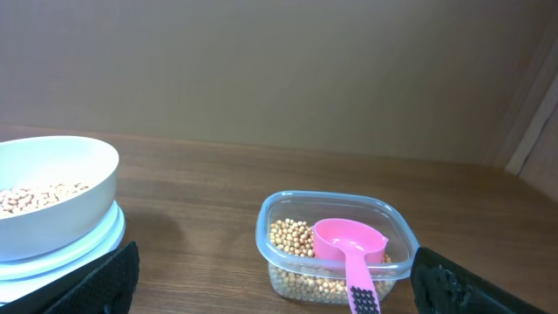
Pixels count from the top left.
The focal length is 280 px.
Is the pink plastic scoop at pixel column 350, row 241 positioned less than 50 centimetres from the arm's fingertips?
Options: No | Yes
Yes
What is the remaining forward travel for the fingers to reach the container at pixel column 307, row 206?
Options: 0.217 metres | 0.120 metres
0.217 metres
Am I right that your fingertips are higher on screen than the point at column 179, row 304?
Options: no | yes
yes
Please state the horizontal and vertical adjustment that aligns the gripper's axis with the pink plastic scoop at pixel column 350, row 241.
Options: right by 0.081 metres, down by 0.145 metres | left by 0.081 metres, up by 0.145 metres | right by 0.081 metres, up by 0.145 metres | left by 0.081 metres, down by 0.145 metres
right by 0.081 metres, down by 0.145 metres
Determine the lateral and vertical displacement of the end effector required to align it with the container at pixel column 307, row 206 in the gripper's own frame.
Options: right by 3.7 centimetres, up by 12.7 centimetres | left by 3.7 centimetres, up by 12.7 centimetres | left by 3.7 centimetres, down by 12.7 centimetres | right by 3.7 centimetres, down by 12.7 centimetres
right by 3.7 centimetres, down by 12.7 centimetres
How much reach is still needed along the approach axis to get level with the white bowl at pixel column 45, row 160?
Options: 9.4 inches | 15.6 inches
9.4 inches
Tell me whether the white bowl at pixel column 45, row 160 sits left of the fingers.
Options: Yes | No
Yes
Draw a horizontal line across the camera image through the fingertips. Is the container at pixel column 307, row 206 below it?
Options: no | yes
no
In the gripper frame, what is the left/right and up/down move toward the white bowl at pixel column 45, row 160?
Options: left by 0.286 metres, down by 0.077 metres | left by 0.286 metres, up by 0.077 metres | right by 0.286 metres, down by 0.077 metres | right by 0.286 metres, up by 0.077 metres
left by 0.286 metres, down by 0.077 metres
